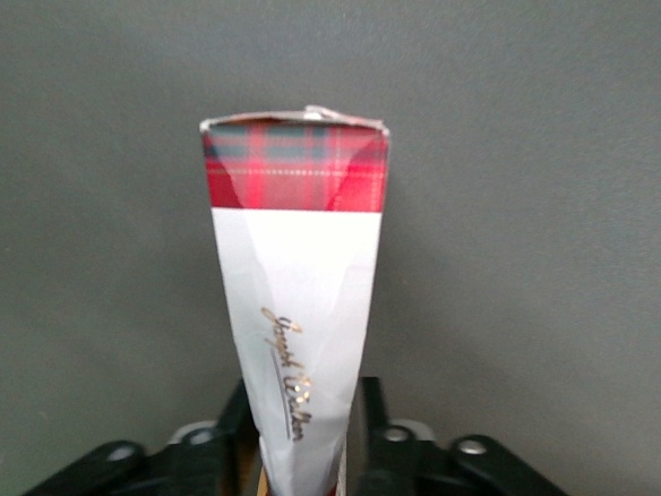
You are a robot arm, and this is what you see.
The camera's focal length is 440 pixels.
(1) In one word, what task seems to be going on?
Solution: Grasping
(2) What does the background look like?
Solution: Plain grey surface
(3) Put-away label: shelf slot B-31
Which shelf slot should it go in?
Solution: B-31
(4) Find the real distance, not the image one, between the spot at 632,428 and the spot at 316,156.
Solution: My estimate is 220 mm.
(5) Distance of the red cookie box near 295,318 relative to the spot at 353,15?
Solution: Around 130 mm, point to point.
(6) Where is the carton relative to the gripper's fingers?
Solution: Between the fingers
